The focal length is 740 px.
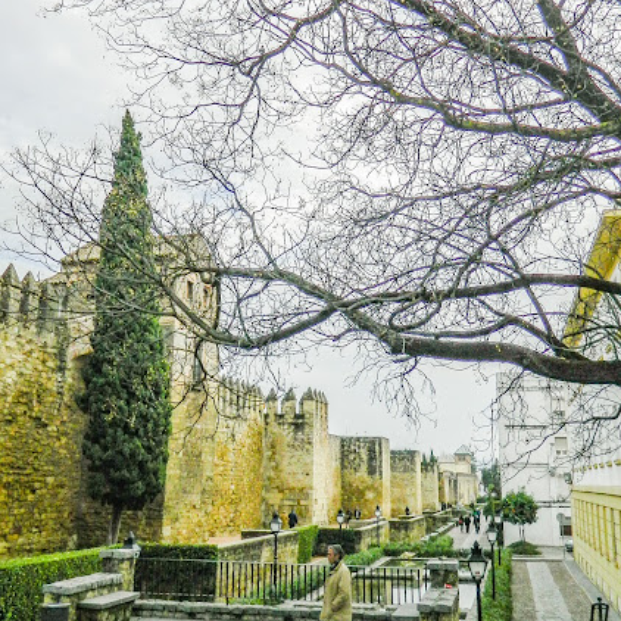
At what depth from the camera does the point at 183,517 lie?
72.7ft

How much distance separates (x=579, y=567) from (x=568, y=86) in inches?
1060

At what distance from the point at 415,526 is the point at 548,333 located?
2807 cm

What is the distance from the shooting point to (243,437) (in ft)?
96.3

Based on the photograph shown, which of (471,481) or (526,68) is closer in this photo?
(526,68)

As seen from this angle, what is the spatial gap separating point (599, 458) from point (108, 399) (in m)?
13.0

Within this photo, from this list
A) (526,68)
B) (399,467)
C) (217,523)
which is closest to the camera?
(526,68)

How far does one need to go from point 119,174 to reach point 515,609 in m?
16.0

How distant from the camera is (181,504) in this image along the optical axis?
22131 millimetres

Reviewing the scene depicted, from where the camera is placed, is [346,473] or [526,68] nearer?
[526,68]

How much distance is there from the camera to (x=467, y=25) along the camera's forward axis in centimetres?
626

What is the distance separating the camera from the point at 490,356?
259 inches

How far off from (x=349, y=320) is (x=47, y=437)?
15601 millimetres

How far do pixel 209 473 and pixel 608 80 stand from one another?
20.7 metres

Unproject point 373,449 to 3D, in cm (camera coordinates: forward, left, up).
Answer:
(3764, -316, -705)

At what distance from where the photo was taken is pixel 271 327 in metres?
7.05

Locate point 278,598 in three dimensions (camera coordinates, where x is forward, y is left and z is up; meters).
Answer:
(15.14, 0.65, -5.88)

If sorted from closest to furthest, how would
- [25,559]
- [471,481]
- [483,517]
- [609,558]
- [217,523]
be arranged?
[25,559]
[609,558]
[217,523]
[483,517]
[471,481]

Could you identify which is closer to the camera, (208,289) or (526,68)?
(526,68)

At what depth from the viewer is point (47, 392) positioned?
65.8ft

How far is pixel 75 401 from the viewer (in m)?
20.8

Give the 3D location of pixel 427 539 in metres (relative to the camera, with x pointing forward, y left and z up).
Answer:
(30.95, -4.86, -9.53)

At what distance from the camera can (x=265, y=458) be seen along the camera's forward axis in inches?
1252
